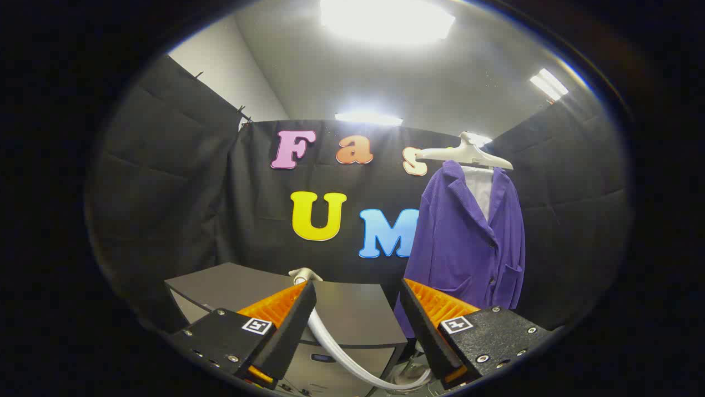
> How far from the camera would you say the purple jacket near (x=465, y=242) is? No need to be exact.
Approx. 41 cm
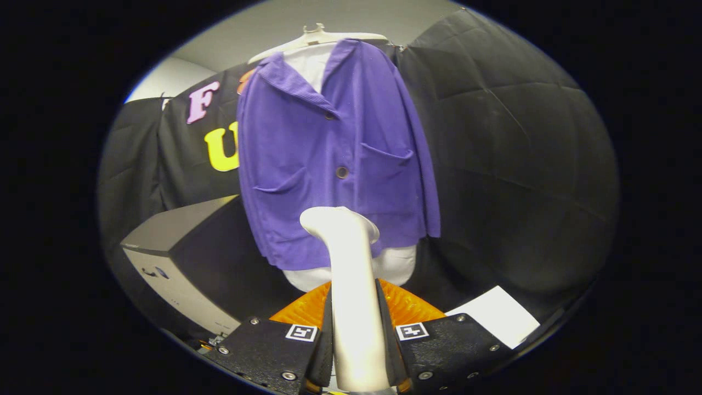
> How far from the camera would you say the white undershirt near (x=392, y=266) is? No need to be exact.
Approx. 39 cm
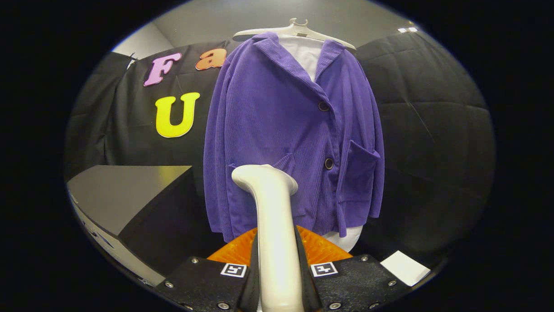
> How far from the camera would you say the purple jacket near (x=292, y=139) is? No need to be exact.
Approx. 27 cm
